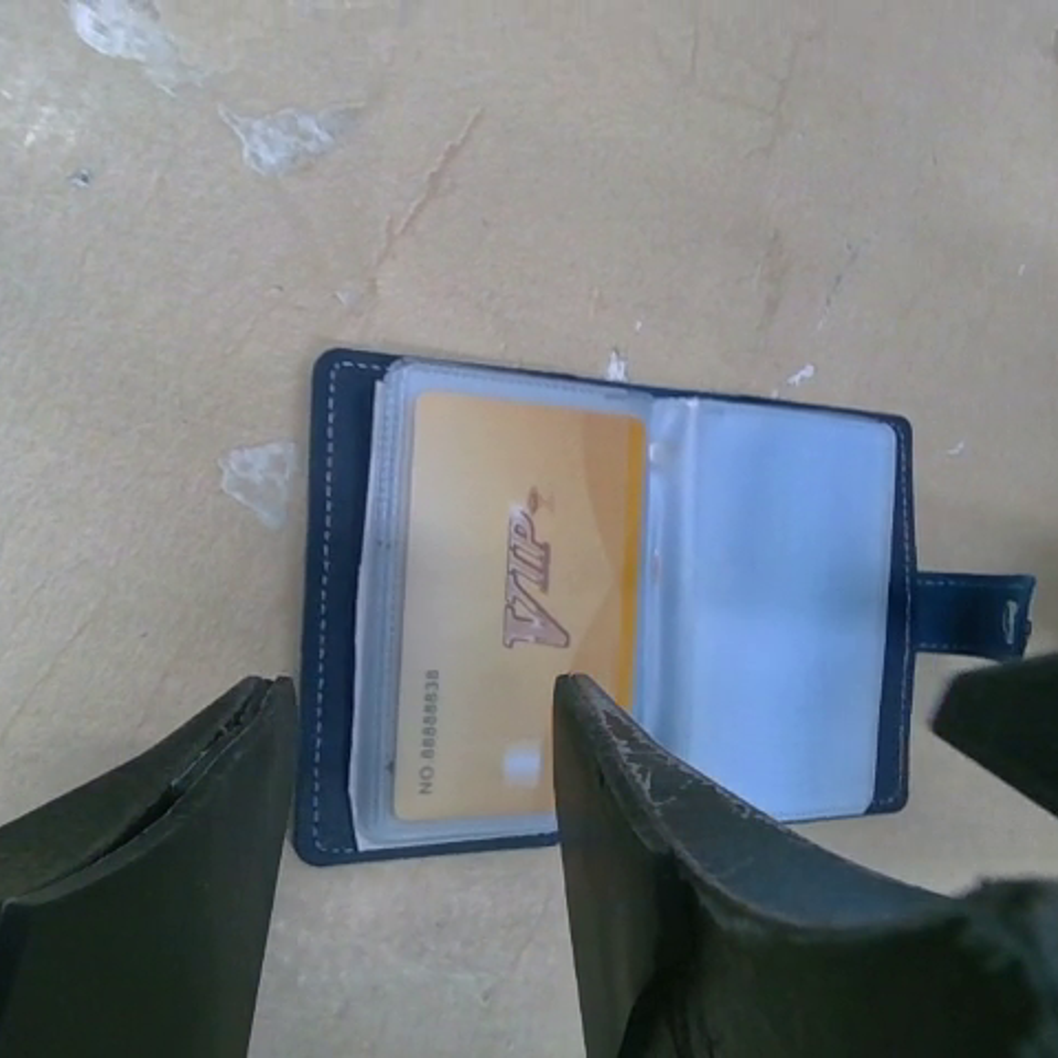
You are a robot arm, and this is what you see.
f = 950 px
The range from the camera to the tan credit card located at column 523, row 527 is 0.198 metres.
